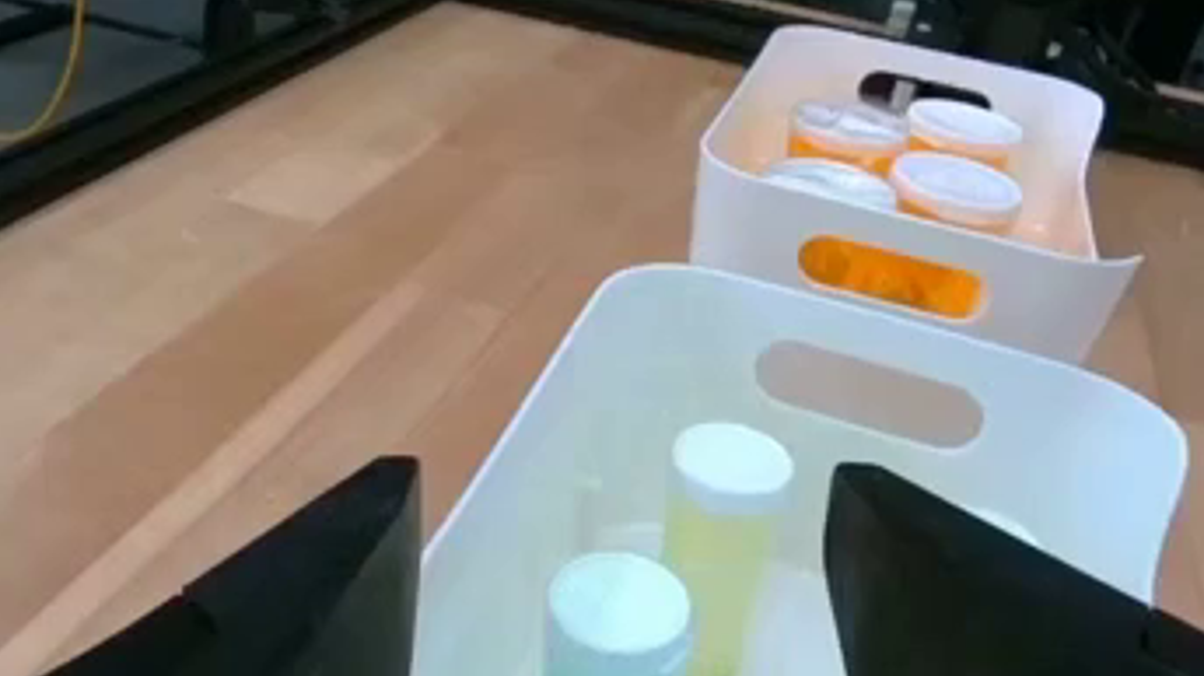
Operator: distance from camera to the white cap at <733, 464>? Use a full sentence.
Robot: Judging by eye, the white cap at <733, 464> is 25.2 cm from the camera.
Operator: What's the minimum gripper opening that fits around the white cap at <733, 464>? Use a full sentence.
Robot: The white cap at <733, 464> has a width of 2.5 cm.
